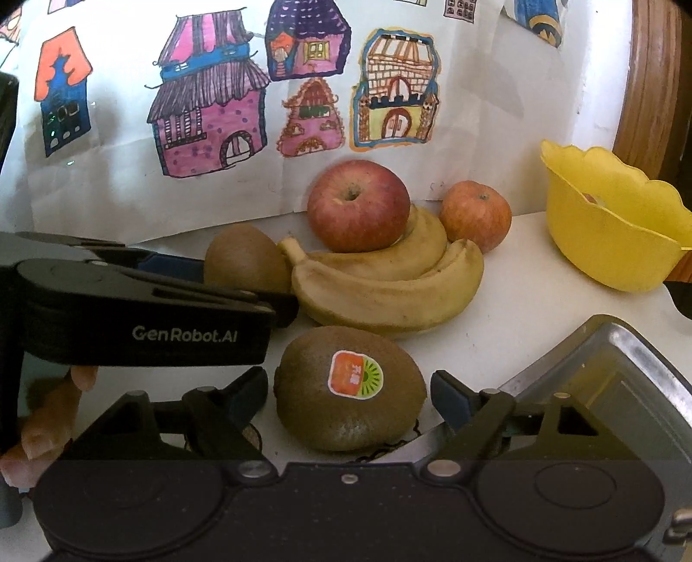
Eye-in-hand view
The camera is separated from the yellow scalloped bowl located at (613, 233) by 200 mm.
Of the metal tray located at (606, 381) and the smaller apple located at (475, 213), the camera is farther from the smaller apple.
Looking at pixel (549, 73) and pixel (155, 92), the one further back is pixel (549, 73).
Of pixel (559, 68) and the large red apple located at (358, 205), the lower depth value goes to the large red apple located at (358, 205).
The z-distance from the camera to pixel (209, 412) is 76 mm.
